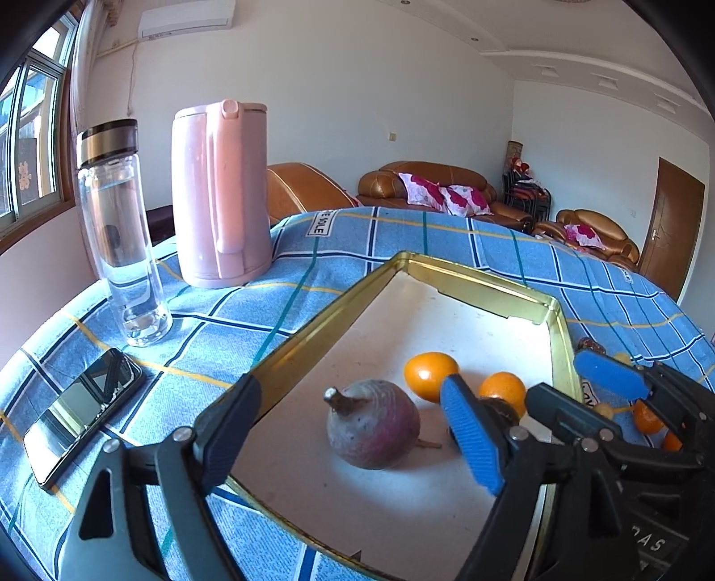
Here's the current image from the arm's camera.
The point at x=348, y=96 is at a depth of 2032 mm.
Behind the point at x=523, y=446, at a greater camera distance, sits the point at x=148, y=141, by 1353 mm.
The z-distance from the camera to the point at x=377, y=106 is 2210 mm.
